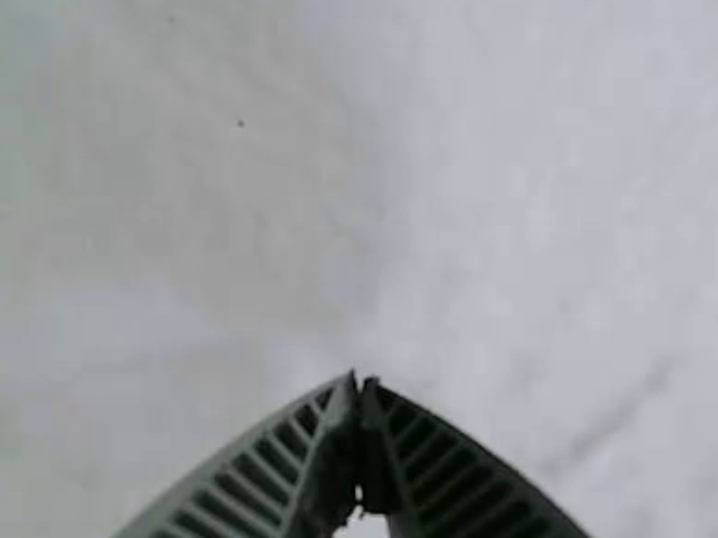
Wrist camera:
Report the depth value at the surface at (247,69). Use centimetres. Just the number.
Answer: 12.9
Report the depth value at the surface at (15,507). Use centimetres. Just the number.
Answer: 13.8
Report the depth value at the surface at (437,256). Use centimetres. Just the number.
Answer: 13.4
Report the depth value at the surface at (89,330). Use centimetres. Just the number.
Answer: 13.5
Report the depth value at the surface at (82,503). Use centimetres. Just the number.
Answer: 13.9
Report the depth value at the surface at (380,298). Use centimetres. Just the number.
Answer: 13.5
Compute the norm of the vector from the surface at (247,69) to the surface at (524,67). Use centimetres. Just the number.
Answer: 4.3
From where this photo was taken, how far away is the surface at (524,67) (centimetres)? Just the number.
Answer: 13.0
